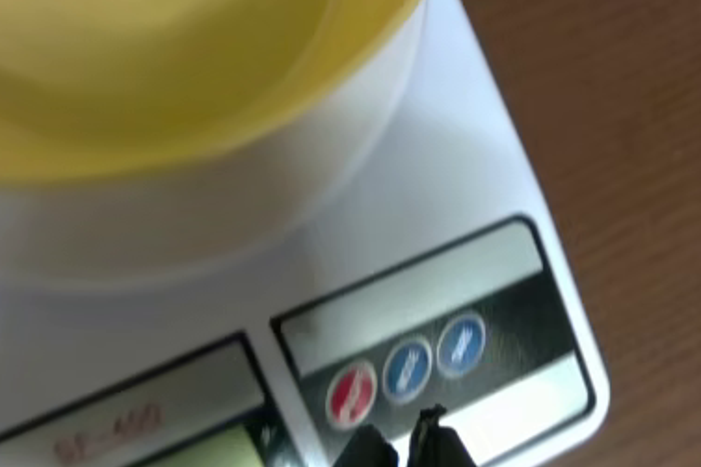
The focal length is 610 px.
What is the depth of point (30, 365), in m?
0.124
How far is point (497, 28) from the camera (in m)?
0.175
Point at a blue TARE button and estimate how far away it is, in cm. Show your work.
Location: (463, 337)
Edge pixels: (462, 315), (462, 374)
Apparent size = 374 - 315 = 59 px
Physical size ~ 1.4 cm
Depth = focal length * physical size / apparent size = 610 * 1.4 / 59 = 14.5 cm
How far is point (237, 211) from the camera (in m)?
0.124
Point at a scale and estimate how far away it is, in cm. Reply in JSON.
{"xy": [116, 425], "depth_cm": 12.7}
